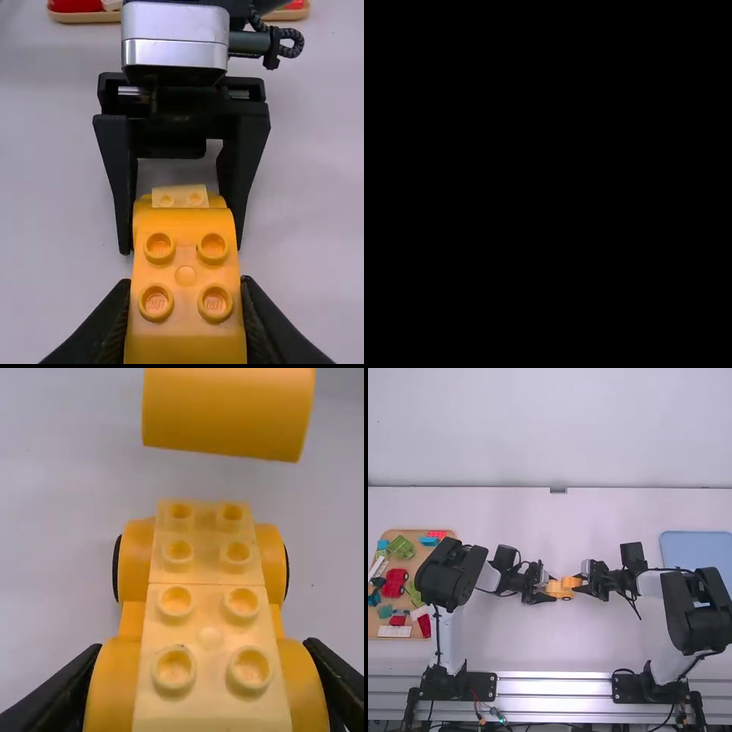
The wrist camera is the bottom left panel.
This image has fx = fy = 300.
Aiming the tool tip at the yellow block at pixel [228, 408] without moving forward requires 0.6 centimetres to the right and 7.2 centimetres up.
